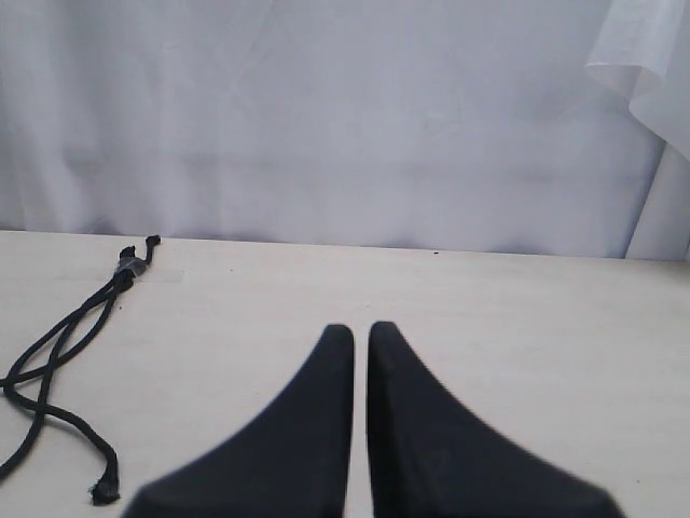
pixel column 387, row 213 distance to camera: 73.4 cm
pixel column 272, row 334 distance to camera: 53.8 cm
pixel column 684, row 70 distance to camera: 57.8 cm
